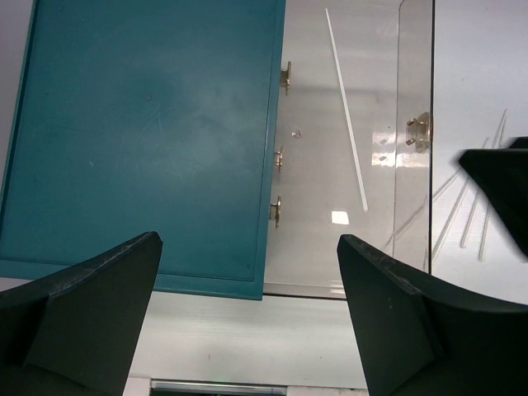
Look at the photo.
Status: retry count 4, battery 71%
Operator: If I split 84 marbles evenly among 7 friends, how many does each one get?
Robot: Each friend gets 12 marbles.
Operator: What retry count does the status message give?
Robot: 4 retries
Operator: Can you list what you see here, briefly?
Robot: Teal panel, pale compartment, clear panel, thin white sticks, small fittings, dark gripper fingers
Operator: side-to-side offset of the teal chest seen at (x=148, y=124) from fingertips
(in centimetres) Roughly is fine. Positive means left.
Robot: +9
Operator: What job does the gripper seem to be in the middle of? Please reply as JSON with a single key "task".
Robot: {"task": "moving thin white sticks into or out of an open box"}
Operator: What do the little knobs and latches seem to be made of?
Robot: They look like brass or some other gold-coloured metal.
